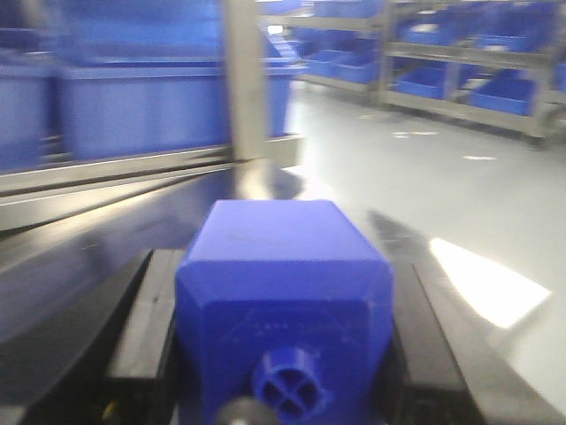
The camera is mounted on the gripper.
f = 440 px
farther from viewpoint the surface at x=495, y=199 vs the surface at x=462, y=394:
The surface at x=495, y=199.
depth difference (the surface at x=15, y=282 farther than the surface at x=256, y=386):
409 millimetres.
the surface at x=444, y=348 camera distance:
78 millimetres.
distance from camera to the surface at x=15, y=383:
60 millimetres.
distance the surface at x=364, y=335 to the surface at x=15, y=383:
55 millimetres.
